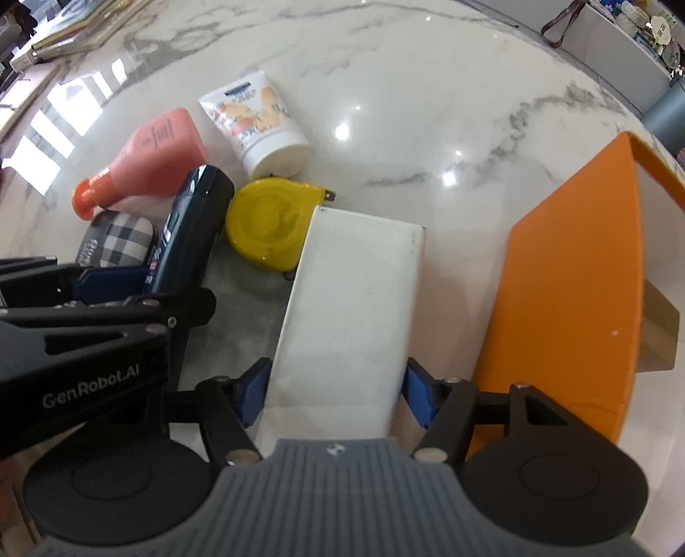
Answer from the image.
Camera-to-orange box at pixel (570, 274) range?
11.1 cm.

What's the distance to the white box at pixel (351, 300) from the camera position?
13.0 cm.

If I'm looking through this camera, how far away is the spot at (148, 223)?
17.2 cm.

